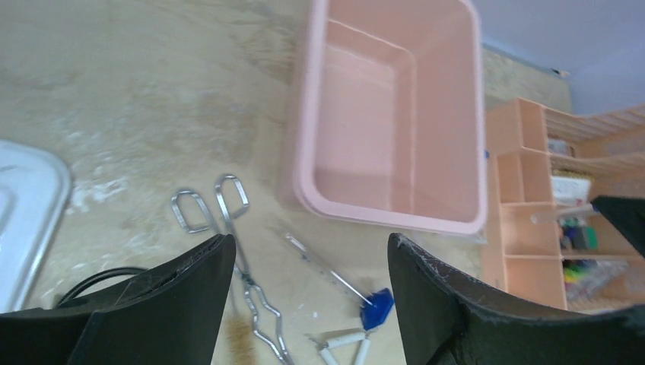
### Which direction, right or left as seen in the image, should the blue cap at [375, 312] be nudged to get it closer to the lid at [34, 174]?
Left.

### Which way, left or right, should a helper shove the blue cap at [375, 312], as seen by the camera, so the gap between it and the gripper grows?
Right.

